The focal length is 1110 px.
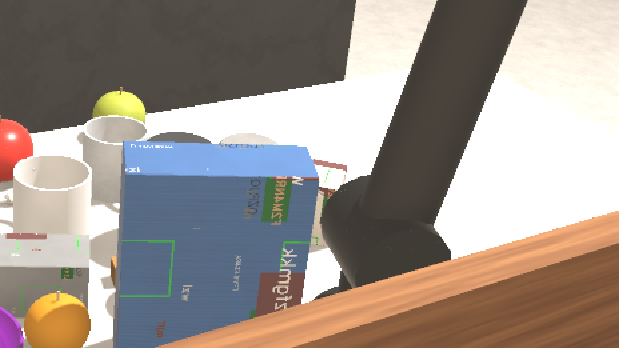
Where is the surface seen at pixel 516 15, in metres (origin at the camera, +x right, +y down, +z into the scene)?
(0.179, -0.137, 0.965)

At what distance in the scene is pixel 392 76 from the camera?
1791mm

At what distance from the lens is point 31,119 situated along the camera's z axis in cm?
184.2

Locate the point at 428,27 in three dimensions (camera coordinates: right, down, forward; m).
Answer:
(0.106, -0.130, 0.989)

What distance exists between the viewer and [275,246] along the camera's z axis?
1.00m

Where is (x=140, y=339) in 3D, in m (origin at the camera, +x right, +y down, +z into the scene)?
(-0.157, 0.154, 1.027)

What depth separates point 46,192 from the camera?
45.17 inches

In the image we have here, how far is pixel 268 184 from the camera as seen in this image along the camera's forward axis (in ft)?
3.19

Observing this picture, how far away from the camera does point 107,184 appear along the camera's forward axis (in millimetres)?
1315

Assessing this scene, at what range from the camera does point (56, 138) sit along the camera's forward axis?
145.8 cm

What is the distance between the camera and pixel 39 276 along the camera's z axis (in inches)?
42.65

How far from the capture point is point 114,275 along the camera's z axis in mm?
1171
